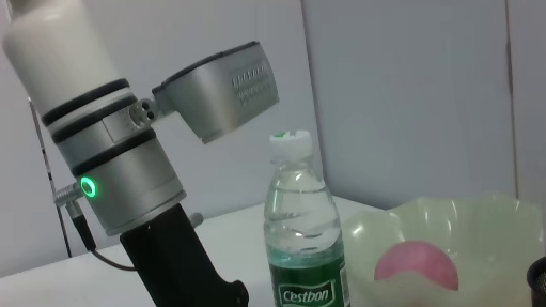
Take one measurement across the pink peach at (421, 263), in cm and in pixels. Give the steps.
Real size ≈ 6.0 cm
Endpoints: (380, 257), (455, 268)
Size in pixels = √((455 - 380)² + (268 - 257)²) = 76 px
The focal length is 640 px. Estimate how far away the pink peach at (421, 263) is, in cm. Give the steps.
Depth = focal length × real size / size in pixels = 640 × 6.0 / 76 = 50.5 cm
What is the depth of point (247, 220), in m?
0.92
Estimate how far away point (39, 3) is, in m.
0.37
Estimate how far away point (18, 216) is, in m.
0.86
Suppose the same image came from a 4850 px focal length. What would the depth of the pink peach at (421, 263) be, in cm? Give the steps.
Depth = focal length × real size / size in pixels = 4850 × 6.0 / 76 = 382.9 cm
